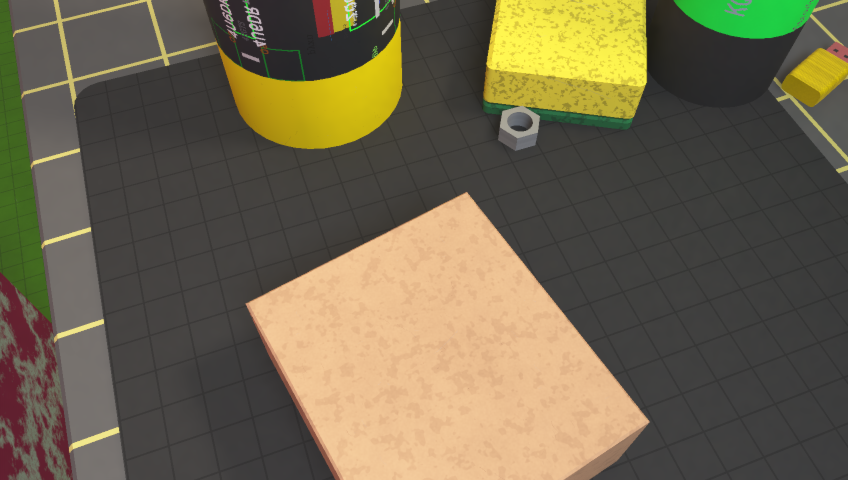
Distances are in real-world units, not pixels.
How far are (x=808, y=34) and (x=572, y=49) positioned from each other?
0.441 feet

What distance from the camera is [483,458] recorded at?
0.196m

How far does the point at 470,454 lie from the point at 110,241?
0.170 meters

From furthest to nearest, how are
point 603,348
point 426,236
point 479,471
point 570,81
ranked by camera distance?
1. point 570,81
2. point 603,348
3. point 426,236
4. point 479,471

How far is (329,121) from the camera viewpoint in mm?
294

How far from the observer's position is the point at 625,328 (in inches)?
10.32

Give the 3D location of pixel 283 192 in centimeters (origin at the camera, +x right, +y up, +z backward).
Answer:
(-5.8, 1.9, -29.4)

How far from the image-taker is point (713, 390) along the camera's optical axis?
0.819 ft

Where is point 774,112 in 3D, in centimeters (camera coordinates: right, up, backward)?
(15.5, 5.6, -31.8)

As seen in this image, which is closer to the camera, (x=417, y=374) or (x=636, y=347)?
(x=417, y=374)

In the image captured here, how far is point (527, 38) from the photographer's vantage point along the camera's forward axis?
301 millimetres

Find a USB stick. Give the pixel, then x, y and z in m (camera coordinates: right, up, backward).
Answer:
(818, 74), at (0.175, 0.073, -0.318)

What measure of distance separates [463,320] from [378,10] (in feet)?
0.399

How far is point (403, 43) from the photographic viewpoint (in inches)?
13.43

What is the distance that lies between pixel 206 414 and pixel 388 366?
0.076 metres

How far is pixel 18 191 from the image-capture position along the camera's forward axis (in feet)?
4.487

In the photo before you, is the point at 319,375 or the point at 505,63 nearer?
the point at 319,375

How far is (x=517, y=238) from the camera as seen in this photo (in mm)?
283
